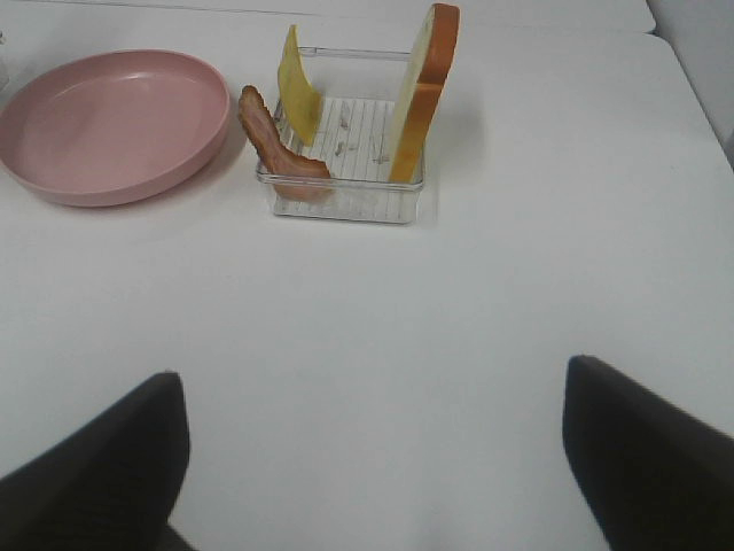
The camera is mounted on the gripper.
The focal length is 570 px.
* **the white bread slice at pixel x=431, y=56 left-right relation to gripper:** right
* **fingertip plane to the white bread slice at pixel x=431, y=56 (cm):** 33.9
